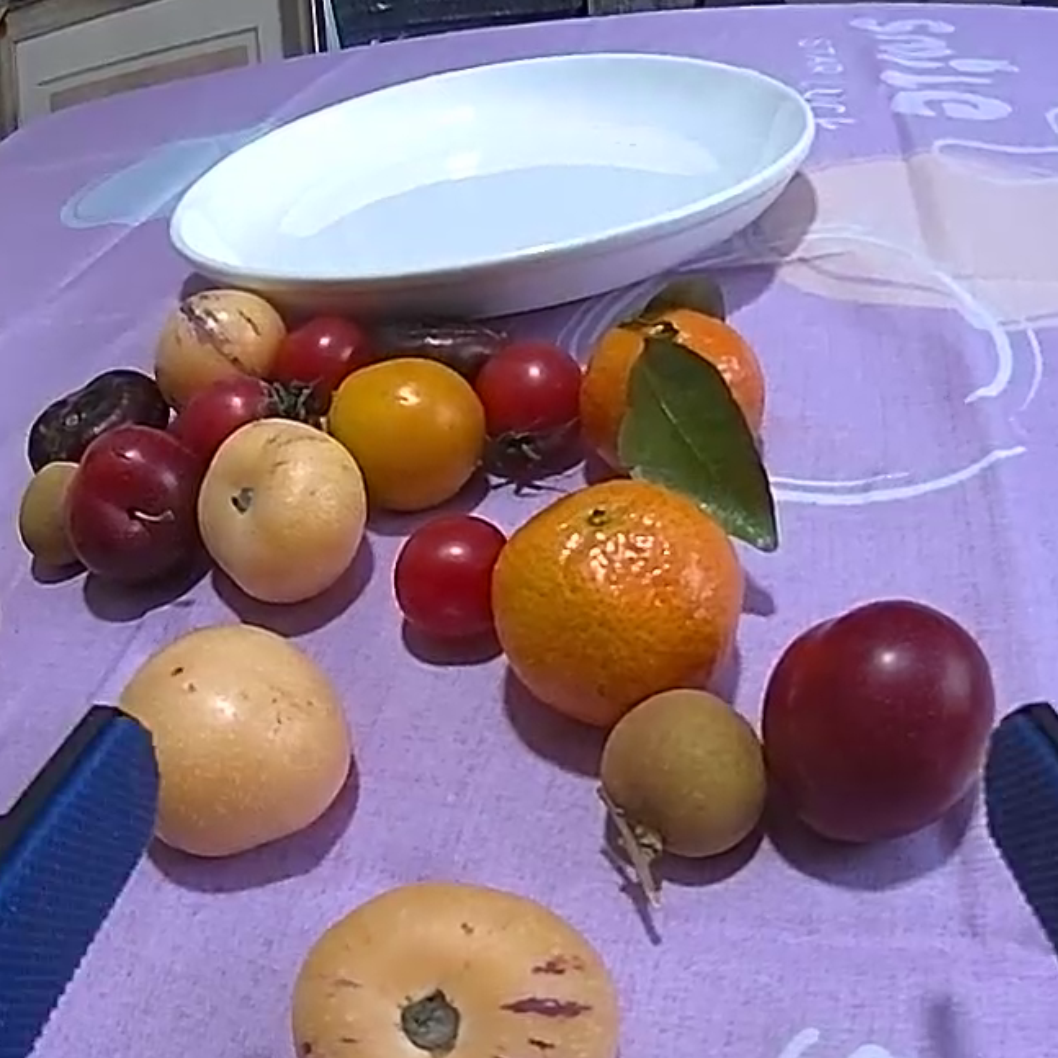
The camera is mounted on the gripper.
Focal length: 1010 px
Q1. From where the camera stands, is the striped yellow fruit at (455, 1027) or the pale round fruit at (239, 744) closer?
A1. the striped yellow fruit

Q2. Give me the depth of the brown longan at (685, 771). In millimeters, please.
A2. approx. 158 mm

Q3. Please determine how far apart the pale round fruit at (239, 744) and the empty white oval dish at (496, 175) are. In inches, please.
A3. approx. 13.0 in

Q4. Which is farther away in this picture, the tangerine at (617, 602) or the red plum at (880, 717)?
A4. the tangerine

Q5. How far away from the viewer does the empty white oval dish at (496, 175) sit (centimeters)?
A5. approx. 44.4 cm

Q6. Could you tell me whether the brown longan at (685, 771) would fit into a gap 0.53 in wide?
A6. no

